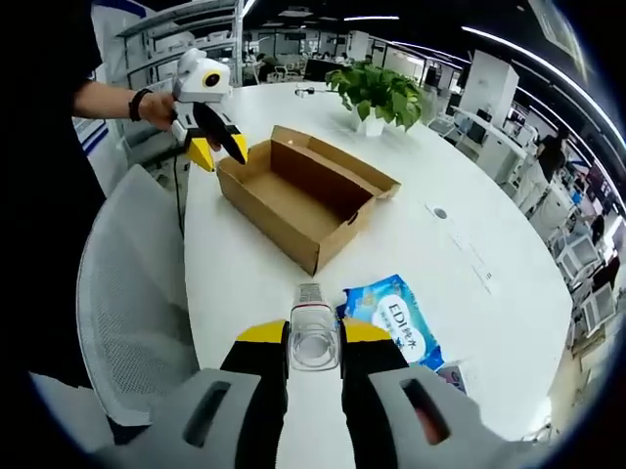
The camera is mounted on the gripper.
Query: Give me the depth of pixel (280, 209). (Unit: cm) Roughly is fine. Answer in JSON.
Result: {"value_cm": 42}
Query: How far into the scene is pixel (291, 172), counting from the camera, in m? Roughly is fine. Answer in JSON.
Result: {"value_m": 0.47}
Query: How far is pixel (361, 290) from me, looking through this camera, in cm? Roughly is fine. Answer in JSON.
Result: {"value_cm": 28}
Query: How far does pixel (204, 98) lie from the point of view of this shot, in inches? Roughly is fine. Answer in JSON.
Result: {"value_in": 9}
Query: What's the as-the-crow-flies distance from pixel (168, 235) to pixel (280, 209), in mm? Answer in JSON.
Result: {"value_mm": 241}
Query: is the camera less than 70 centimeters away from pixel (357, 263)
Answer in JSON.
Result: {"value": true}
